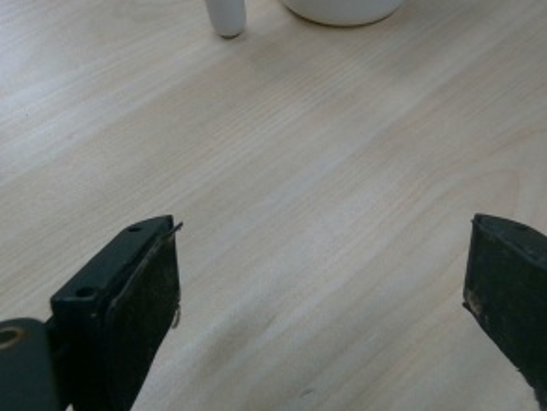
* **measured depth of the point at column 99, row 163:** 6.4 inches
* **3D distance between the point at column 43, row 120 and the point at column 305, row 23:** 5.1 inches
* **line length the point at column 99, row 163 to the point at column 361, row 146:** 4.1 inches
* **camera depth of the point at column 400, row 191:** 5.8 inches
* **distant one of the point at column 43, row 120, the point at column 124, row 12:** The point at column 124, row 12
* **sensor-to-point at column 374, row 269 distance:** 5.2 inches
* **camera range to the point at column 305, row 23:** 8.0 inches
* **the point at column 361, row 146 distance to camera:** 6.3 inches
